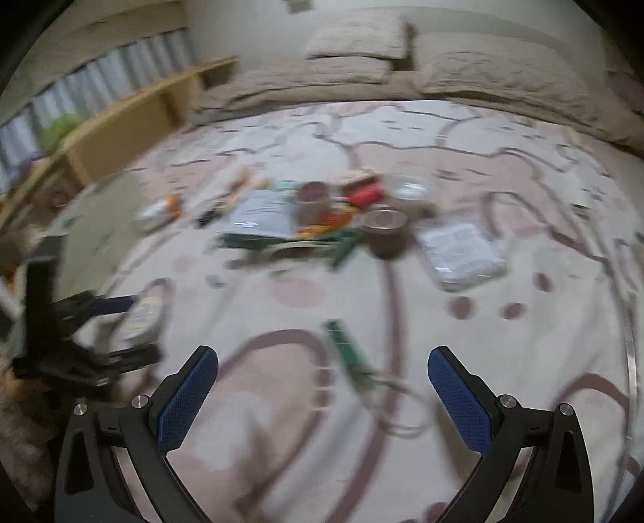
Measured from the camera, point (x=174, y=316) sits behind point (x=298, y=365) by 54 mm.
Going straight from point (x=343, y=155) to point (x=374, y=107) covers 295 mm.
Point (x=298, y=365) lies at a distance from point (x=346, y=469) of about 74 mm.
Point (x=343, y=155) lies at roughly 360 mm from the camera.
